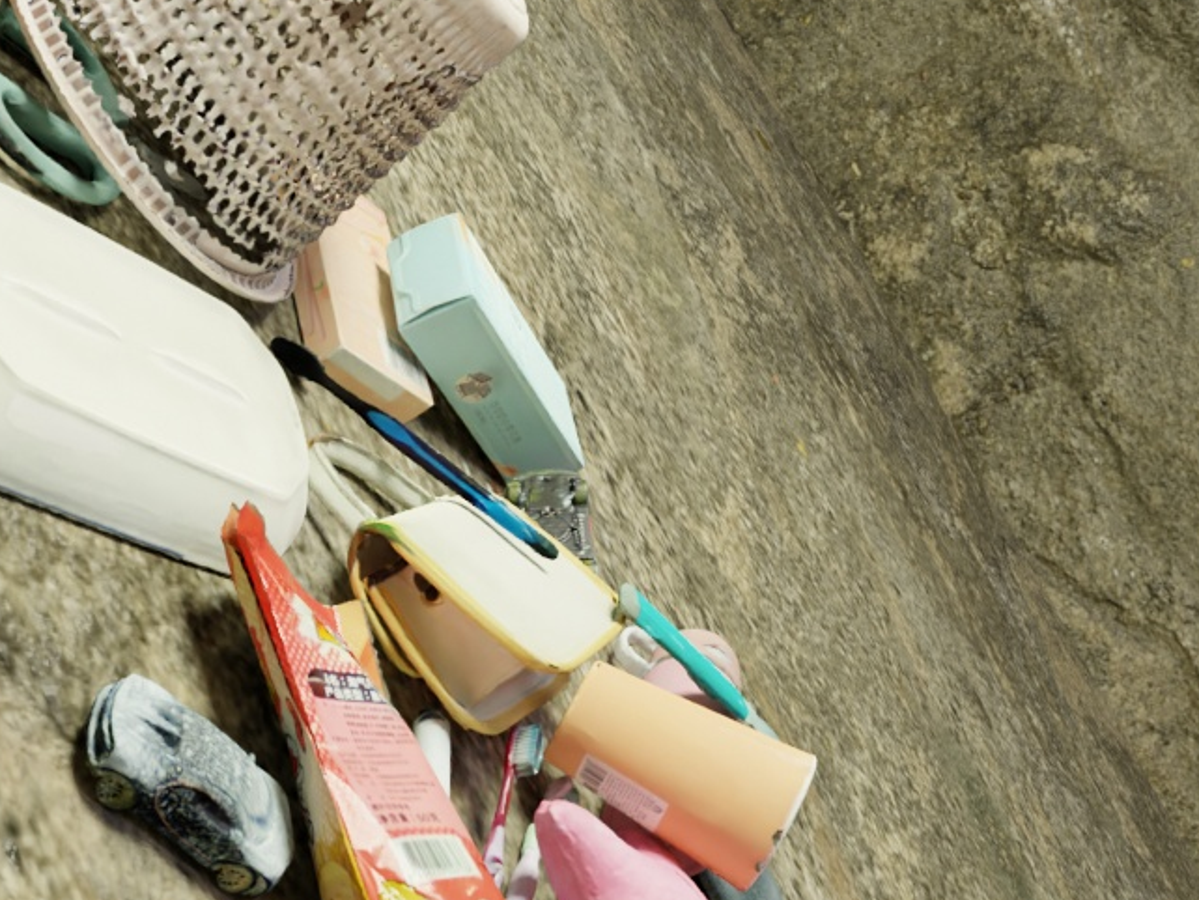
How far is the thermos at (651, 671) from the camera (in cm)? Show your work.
Edges: (700, 629), (690, 873)
Physical size parallel to the image plane ≈ 14.4 cm
Apparent size = √((700 - 690)² + (873 - 629)²) = 244 px
Focal length ≈ 1710 px
Distance from the camera = focal length · physical size / apparent size = 1710 · 14.4 / 244 = 100.9 cm
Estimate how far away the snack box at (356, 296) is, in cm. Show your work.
Edges: (359, 196), (417, 418)
Physical size parallel to the image plane ≈ 13.3 cm
Apparent size = √((417 - 359)² + (418 - 196)²) = 229 px
Distance from the camera = focal length · physical size / apparent size = 1710 · 13.3 / 229 = 99.3 cm
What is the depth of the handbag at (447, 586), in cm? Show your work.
Edges: (310, 443), (568, 685)
Physical size parallel to the image plane ≈ 18.3 cm
Apparent size = √((568 - 310)² + (685 - 443)²) = 354 px
Distance from the camera = focal length · physical size / apparent size = 1710 · 18.3 / 354 = 88.4 cm
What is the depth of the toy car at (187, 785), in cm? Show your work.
Edges: (89, 714), (291, 860)
Physical size parallel to the image plane ≈ 9.3 cm
Apparent size = √((291 - 89)² + (860 - 714)²) = 249 px
Distance from the camera = focal length · physical size / apparent size = 1710 · 9.3 / 249 = 63.9 cm
